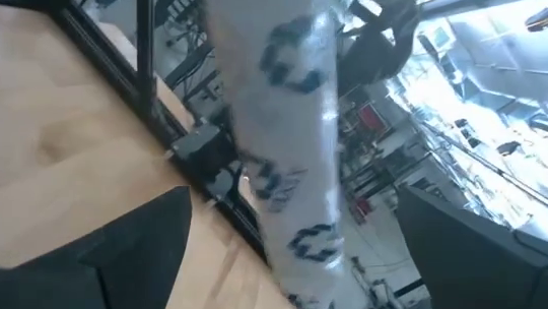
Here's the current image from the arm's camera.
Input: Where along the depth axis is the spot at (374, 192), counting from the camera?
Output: 4802 millimeters
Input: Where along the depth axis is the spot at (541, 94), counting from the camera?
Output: 3879 millimeters
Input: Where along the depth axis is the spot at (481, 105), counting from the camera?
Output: 4317 millimeters
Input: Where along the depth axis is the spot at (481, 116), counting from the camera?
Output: 4347 millimeters
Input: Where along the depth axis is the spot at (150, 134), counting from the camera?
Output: 534 millimeters
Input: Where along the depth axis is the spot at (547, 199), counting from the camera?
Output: 4188 millimeters
